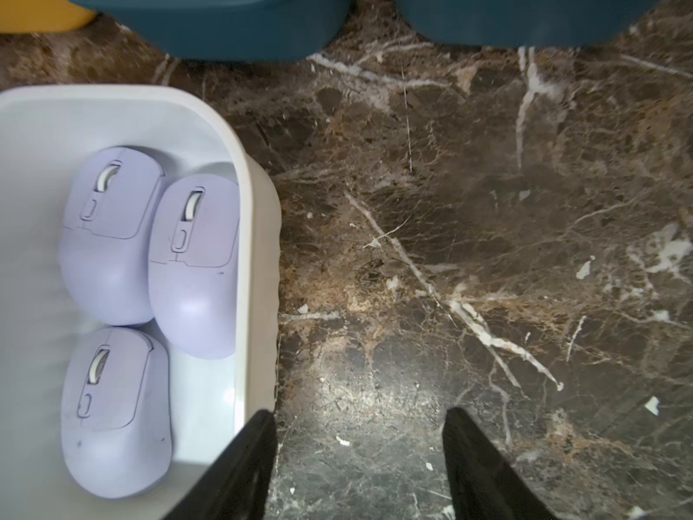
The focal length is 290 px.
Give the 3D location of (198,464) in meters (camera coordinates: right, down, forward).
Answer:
(-0.105, 0.136, 0.213)

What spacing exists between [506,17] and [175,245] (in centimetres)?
20.6

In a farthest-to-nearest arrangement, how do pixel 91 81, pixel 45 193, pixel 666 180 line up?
1. pixel 91 81
2. pixel 45 193
3. pixel 666 180

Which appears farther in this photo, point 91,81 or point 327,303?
point 91,81

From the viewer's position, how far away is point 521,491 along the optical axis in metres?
0.061

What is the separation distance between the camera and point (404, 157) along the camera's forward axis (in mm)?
182

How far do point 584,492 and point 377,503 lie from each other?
0.128 m

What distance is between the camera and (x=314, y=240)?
0.194 meters

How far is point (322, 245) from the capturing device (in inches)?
7.59

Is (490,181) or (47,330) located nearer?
(490,181)

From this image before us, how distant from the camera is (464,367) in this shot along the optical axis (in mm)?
181

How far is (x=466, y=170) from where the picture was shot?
17.7cm

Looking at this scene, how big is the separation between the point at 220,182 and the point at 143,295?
8.4 centimetres

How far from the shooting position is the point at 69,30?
0.710ft

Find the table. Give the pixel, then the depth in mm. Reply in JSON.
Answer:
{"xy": [530, 225], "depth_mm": 172}

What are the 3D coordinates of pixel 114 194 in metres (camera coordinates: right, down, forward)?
(-0.138, -0.036, 0.180)

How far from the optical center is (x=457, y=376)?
0.182 meters

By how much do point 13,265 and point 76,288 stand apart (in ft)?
0.140
